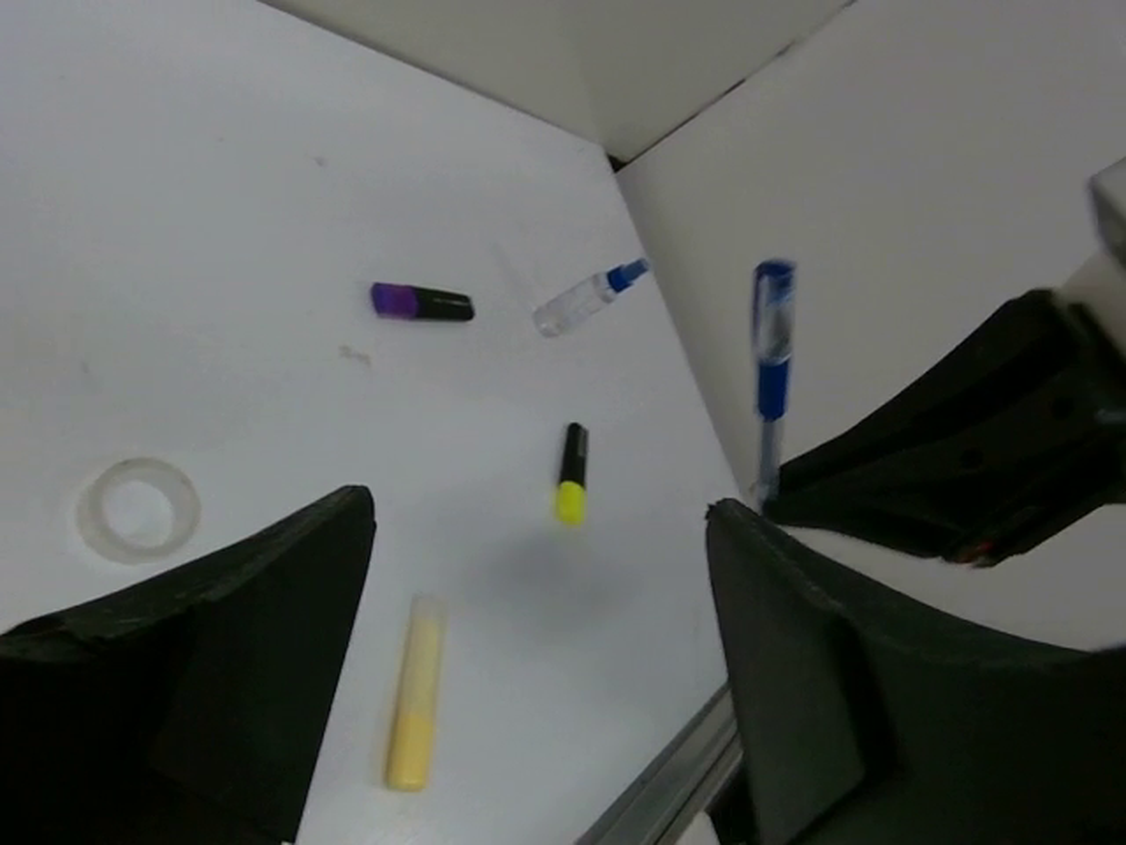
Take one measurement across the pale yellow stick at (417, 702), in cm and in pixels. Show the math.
Actual span ~ 12.0 cm
Edges: (404, 789), (433, 597)
Span in pixels = sqrt((433 - 404)**2 + (789 - 597)**2) = 194 px
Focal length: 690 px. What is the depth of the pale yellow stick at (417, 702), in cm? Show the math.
Distance from the camera = focal length * actual span / span in pixels = 690 * 12.0 / 194 = 42.7 cm
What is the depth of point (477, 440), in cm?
57.0
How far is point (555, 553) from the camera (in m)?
0.59
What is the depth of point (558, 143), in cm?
87.7
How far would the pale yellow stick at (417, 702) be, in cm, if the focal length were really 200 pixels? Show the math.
Distance from the camera = focal length * actual span / span in pixels = 200 * 12.0 / 194 = 12.4 cm
